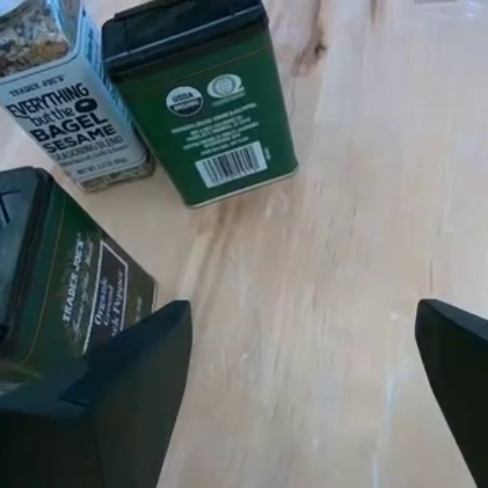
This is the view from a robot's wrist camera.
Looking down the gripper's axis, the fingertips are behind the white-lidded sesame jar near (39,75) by 8.3 centimetres.
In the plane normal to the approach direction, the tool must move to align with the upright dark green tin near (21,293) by 7.0 centimetres to the left and 0.7 centimetres up.
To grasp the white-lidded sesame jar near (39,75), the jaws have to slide left.
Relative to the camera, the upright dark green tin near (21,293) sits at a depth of 11.1 centimetres.
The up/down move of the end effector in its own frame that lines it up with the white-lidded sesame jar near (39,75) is 6.1 centimetres up.
